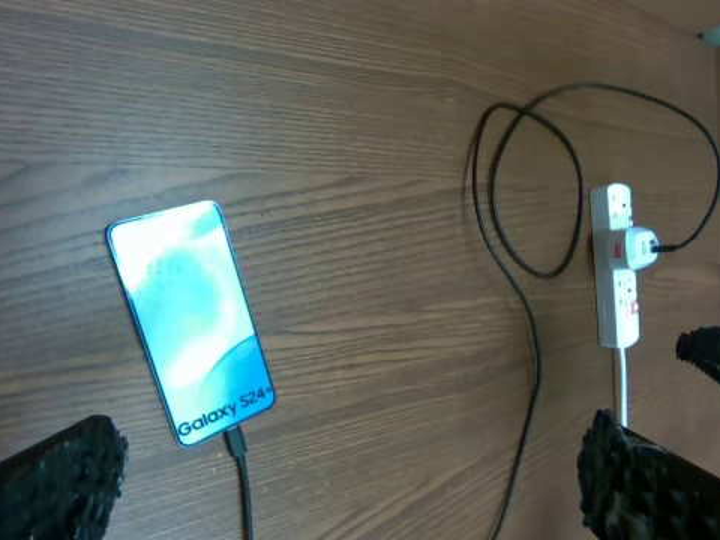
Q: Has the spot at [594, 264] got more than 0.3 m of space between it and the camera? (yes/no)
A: Yes.
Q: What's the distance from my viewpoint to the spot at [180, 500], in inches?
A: 13.1 in.
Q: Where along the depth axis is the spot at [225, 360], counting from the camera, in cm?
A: I'd estimate 34.3 cm.
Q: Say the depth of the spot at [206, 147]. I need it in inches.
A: Close to 13.6 in.
